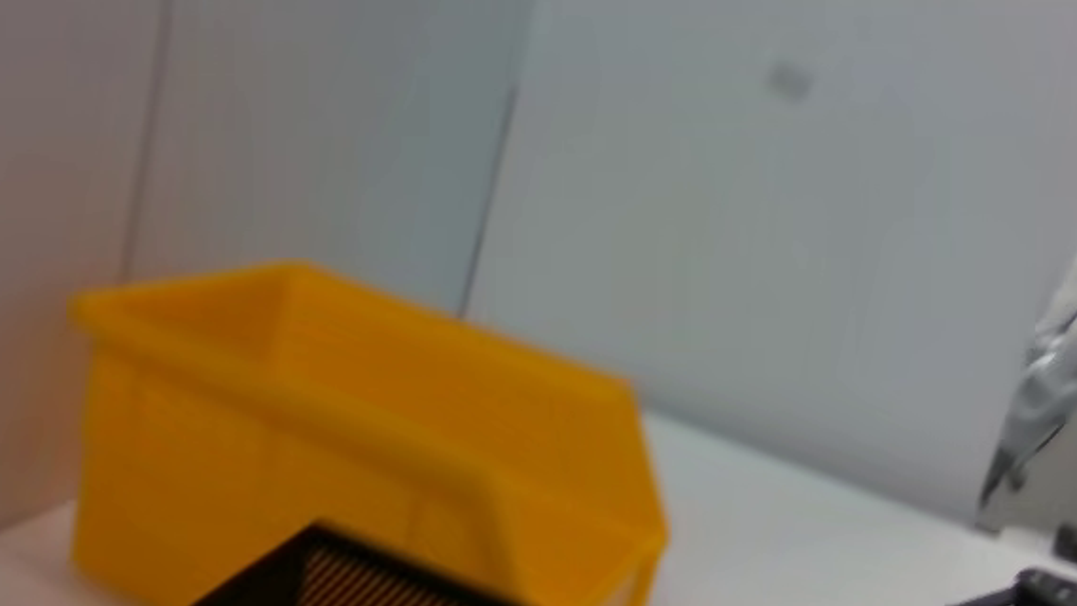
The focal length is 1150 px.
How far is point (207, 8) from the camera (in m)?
0.514
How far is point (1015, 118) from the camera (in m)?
0.770
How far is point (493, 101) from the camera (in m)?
0.836
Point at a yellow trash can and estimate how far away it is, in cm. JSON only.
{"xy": [271, 398], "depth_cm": 40.7}
